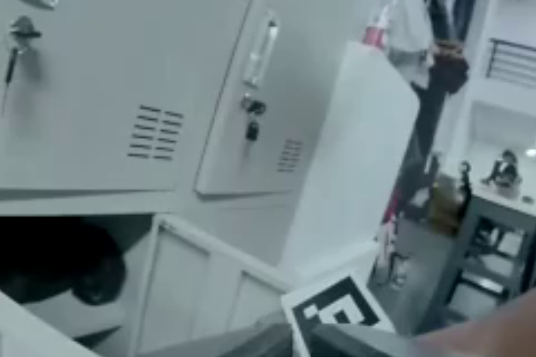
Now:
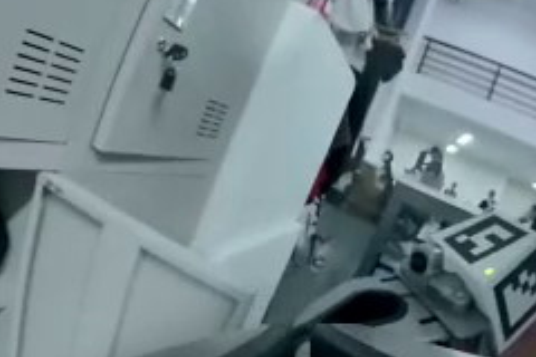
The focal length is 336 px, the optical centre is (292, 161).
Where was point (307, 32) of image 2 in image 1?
[366, 66]
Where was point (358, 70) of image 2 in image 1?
[422, 88]
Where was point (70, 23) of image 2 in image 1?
[171, 95]
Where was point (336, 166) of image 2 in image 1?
[410, 184]
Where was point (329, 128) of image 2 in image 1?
[398, 150]
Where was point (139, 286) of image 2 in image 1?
[240, 303]
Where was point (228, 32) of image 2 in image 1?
[297, 81]
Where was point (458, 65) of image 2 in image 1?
[529, 64]
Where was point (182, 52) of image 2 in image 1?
[261, 107]
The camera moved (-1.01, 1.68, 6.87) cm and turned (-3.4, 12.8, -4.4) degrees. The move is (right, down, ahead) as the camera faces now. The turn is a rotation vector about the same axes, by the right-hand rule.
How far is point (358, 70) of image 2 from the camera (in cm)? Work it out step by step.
Match in image 1: (422, 88)
Lens distortion: too large to triangulate
Estimated depth: about 156.3 cm
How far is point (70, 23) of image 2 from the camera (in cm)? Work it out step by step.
Match in image 1: (171, 95)
Lens distortion: too large to triangulate
Estimated depth: about 26.8 cm
